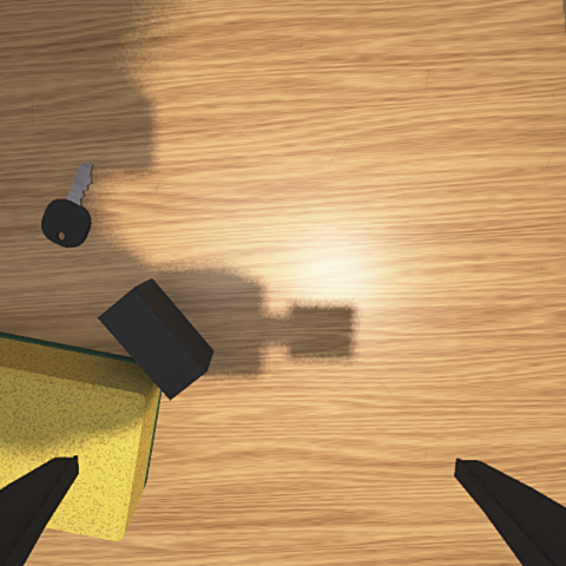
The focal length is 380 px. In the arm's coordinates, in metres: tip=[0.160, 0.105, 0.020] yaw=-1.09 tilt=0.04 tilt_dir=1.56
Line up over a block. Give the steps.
Block: pixel (158, 337)
Where the gripper would land: (262, 353)
Gap right in the image ≈ -0.043 m
Gap up in the image ≈ 0.015 m
Image right, in the arm's axes = (cos(yaw), sin(yaw)) = (cos(-1.09), sin(-1.09)) = (0.462, -0.887)
Image up, in the arm's axes = (-sin(yaw), cos(yaw)) = (0.887, 0.462)
Move = gap right * image right + gap up * image up = -0.043 * (0.462, -0.887) + 0.015 * (0.887, 0.462) = (-0.007, 0.045) m
Goal = tip + move = (0.160, 0.105) + (-0.007, 0.045) = (0.153, 0.150) m
Distance to move = sqrt((-0.007)^2 + 0.045^2) = 0.046 m
Lined up to begin with (within 0.02 m)? 0.046 >= 0.02, so no
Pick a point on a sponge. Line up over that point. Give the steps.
Sponge: pixel (17, 421)
Where the gripper would land: (262, 353)
Gap right in the image ≈ -0.099 m
Gap up in the image ≈ -0.019 m
Image right, in the arm's axes = (cos(yaw), sin(yaw)) = (cos(-1.09), sin(-1.09)) = (0.462, -0.887)
Image up, in the arm's axes = (-sin(yaw), cos(yaw)) = (0.887, 0.462)
Move = gap right * image right + gap up * image up = -0.099 * (0.462, -0.887) + (-0.019) * (0.887, 0.462) = (-0.063, 0.079) m
Goal = tip + move = (0.160, 0.105) + (-0.063, 0.079) = (0.097, 0.184) m
Distance to move = sqrt((-0.063)^2 + 0.079^2) = 0.101 m
Lined up to begin with (within 0.02 m)? 0.101 >= 0.02, so no
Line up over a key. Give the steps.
Key: pixel (70, 212)
Where the gripper would land: (262, 353)
Gap right in the image ≈ -0.090 m
Gap up in the image ≈ 0.066 m
Image right, in the arm's axes = (cos(yaw), sin(yaw)) = (cos(-1.09), sin(-1.09)) = (0.462, -0.887)
Image up, in the arm's axes = (-sin(yaw), cos(yaw)) = (0.887, 0.462)
Move = gap right * image right + gap up * image up = -0.090 * (0.462, -0.887) + 0.066 * (0.887, 0.462) = (0.017, 0.110) m
Goal = tip + move = (0.160, 0.105) + (0.017, 0.110) = (0.177, 0.215) m
Distance to move = sqrt(0.017^2 + 0.110^2) = 0.111 m
Lined up to begin with (within 0.02 m)? 0.111 >= 0.02, so no
